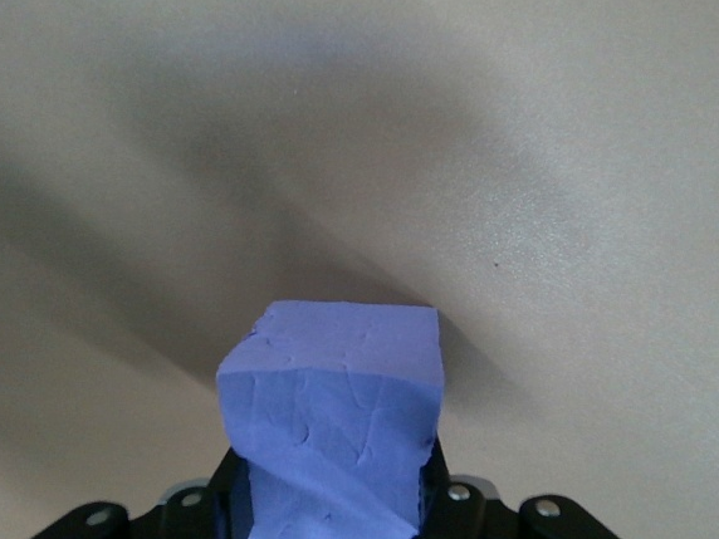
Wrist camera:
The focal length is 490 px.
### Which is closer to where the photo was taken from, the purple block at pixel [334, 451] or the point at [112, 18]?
the purple block at pixel [334, 451]

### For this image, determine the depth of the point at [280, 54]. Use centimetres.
~15.7 cm

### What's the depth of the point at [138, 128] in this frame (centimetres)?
~16.7 cm

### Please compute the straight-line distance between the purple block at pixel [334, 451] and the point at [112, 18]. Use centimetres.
~15.2 cm

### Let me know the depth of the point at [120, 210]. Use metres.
~0.175 m

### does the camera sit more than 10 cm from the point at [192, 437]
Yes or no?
yes

